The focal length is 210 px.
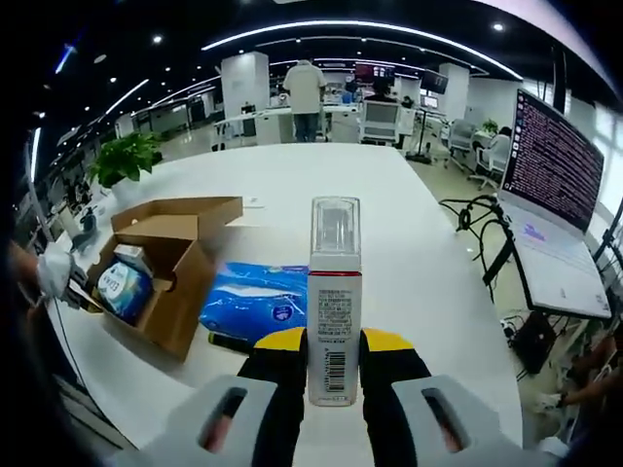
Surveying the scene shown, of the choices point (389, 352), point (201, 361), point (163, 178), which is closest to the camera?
point (389, 352)

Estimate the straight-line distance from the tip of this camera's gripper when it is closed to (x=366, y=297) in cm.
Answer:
16.7

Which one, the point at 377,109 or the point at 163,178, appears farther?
the point at 377,109

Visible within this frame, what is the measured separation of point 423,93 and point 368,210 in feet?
10.612

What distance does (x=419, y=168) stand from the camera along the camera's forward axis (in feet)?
9.066

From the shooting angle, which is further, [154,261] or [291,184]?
[291,184]

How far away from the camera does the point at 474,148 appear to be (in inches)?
95.37

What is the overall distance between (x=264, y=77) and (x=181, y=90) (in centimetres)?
248.4

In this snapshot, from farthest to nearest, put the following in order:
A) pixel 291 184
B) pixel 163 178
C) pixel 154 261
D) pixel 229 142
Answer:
pixel 229 142, pixel 163 178, pixel 291 184, pixel 154 261

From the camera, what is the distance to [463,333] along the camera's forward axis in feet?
0.733

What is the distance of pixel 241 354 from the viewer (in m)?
0.214

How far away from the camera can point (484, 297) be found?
0.265 metres

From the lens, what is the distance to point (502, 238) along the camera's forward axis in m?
1.566

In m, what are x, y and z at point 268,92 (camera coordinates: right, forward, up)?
(-1.596, 4.375, 3.918)

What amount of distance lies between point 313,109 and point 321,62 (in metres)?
3.448

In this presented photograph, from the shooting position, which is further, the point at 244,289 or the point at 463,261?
the point at 463,261

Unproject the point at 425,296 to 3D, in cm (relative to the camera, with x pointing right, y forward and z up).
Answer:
(15.1, 28.0, -9.0)

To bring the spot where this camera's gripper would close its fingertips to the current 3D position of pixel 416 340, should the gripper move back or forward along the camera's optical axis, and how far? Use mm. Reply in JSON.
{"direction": "forward", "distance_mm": 101}

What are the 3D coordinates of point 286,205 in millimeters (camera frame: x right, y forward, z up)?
(-96, 478, 76)

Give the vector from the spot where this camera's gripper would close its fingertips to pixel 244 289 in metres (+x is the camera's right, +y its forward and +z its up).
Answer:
(-0.107, 0.093, -0.005)

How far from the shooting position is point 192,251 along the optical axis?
0.237 meters

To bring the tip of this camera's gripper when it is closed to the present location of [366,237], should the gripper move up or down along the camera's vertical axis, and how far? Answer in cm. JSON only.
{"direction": "up", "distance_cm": 5.5}

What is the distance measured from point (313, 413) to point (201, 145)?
5.262 meters

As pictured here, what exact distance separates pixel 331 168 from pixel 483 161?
292.7 cm

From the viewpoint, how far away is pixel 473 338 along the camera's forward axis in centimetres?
21.4

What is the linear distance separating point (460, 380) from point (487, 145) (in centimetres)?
343.7

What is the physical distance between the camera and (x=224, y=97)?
157.11 inches
